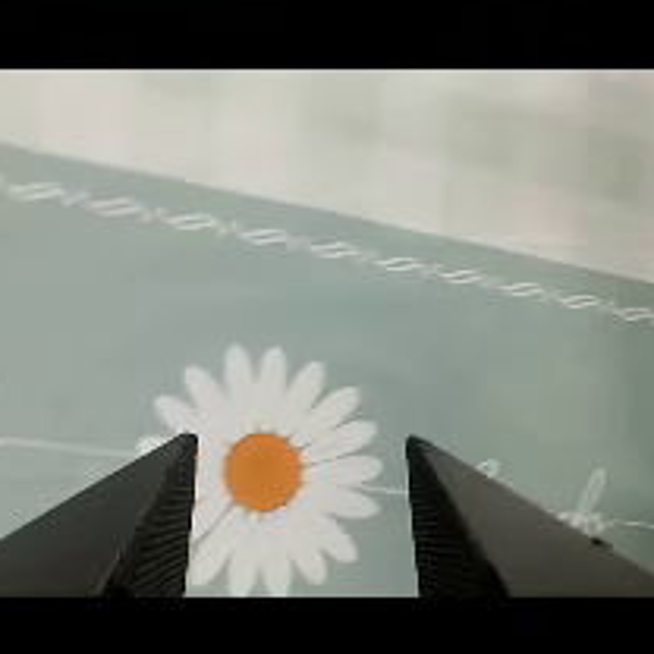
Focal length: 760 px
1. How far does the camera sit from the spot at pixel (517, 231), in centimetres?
About 40.6 cm.
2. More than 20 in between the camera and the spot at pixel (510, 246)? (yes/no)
No.
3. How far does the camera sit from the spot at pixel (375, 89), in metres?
About 0.386 m.
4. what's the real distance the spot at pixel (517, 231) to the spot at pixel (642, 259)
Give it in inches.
About 3.1 in.
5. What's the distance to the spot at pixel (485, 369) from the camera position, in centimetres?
About 39.6 cm.
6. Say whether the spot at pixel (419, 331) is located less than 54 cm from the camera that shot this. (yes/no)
Yes.
